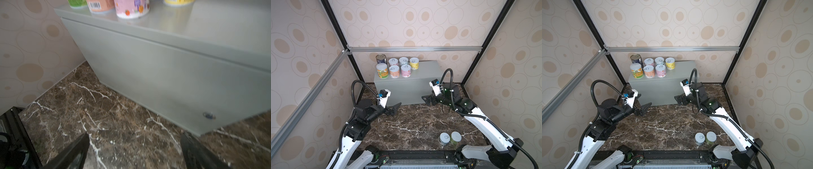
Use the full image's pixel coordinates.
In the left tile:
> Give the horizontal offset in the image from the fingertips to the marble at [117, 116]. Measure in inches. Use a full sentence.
Laterally, the marble at [117, 116] lies away from the gripper tips by 3.2in left.
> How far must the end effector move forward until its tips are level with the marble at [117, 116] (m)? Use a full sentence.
Projected onto the approach axis, the distance from the fingertips to the marble at [117, 116] comes to 0.267m.
